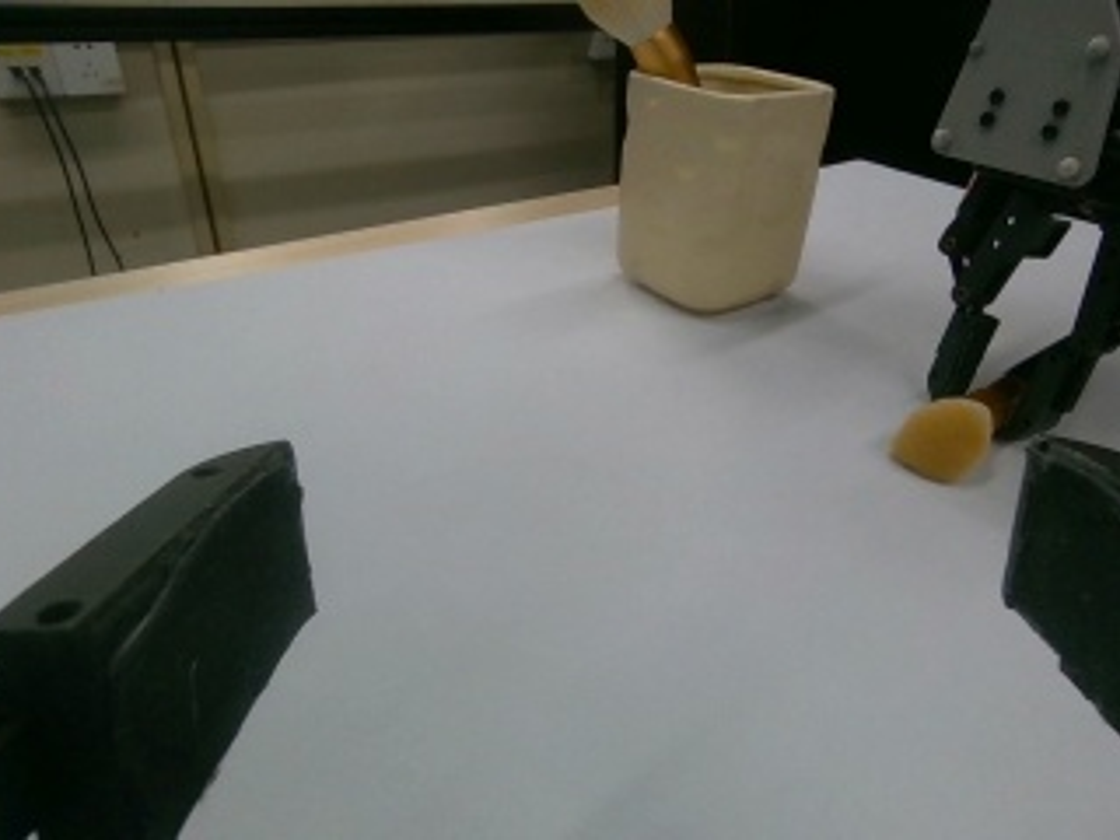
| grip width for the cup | 4 inches. |
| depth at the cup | 14 inches. |
